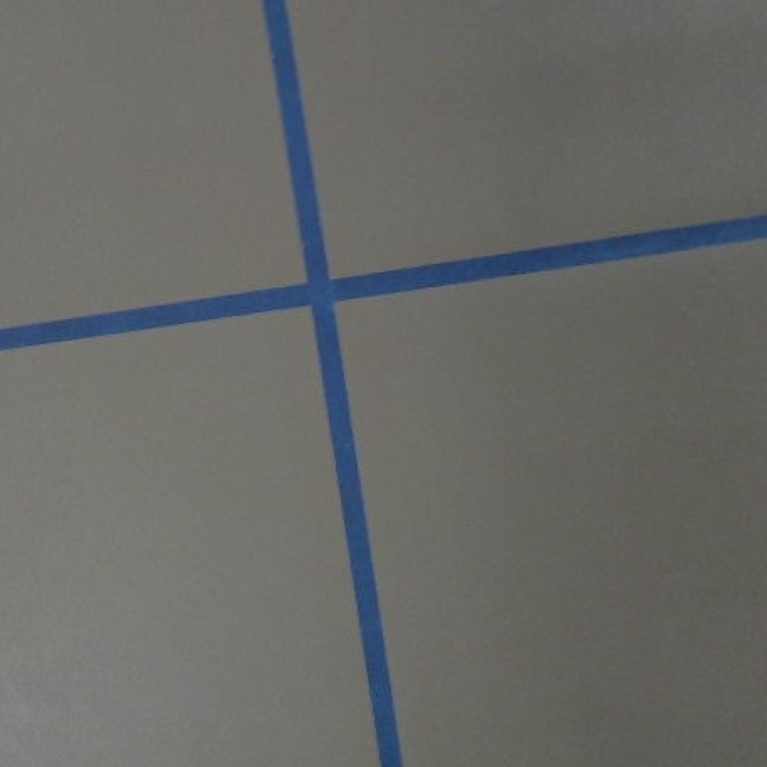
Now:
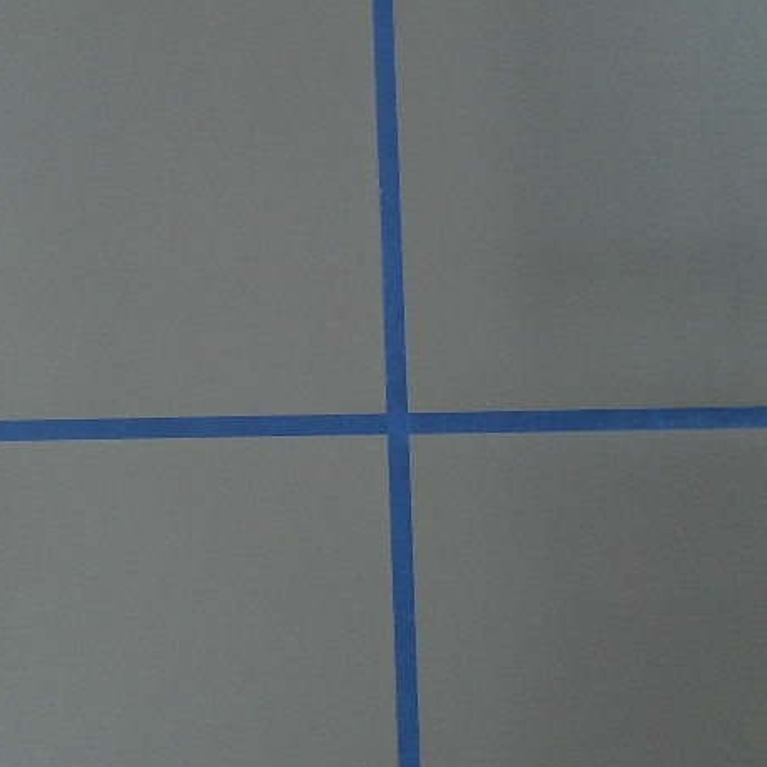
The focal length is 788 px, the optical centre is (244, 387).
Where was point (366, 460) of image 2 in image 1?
[292, 334]
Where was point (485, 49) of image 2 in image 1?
out of view
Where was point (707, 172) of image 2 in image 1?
out of view
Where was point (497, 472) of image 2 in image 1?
[431, 329]
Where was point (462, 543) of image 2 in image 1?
[401, 409]
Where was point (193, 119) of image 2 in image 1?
out of view
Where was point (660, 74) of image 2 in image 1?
out of view
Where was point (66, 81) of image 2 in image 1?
out of view
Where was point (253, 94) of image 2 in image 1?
out of view
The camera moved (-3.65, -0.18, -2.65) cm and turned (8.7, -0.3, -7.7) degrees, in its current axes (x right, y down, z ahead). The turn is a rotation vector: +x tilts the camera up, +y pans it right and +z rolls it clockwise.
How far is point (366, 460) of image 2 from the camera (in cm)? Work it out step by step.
Same point in image 1: (292, 334)
Lens distortion: small
Without the rotation = (292, 334) rotated by (-8.7, 0.3, 7.7) degrees = (295, 461)
Disparity in x = 295 − 366 = -71 px
Pixels from centre = 295 − 244 = 51 px
Depth = (focal length × move right − pixels from centre × move ahead) / disparity = (788 × (-3.65) − 51 × (-2.65)) / (-71) = (-2876.2 − (-135.15)) / (-71) = -2741.05 / (-71) = 38.6 cm
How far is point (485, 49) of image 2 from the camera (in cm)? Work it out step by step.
Same point in image 1: out of view, so can't triangulate
Estimated depth ≈ 40.3 cm
